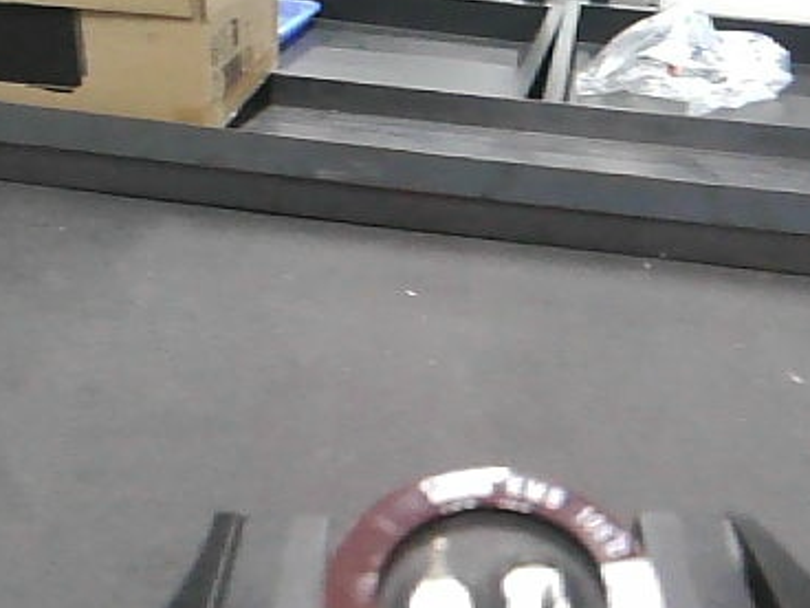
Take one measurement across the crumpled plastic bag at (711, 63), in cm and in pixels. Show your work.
Real size ≈ 26.5 cm
Edges: (604, 46), (791, 76)
Apparent size = √((791 − 604)² + (76 − 46)²) = 189 px
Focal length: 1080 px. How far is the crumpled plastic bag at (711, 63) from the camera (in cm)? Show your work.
Depth = focal length × real size / apparent size = 1080 × 26.5 / 189 = 151.4 cm
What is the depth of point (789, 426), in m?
0.74
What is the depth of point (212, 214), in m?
0.96
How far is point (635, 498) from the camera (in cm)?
66.3
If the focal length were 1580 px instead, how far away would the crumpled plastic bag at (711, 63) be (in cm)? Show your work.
Depth = focal length × real size / apparent size = 1580 × 26.5 / 189 = 221.5 cm
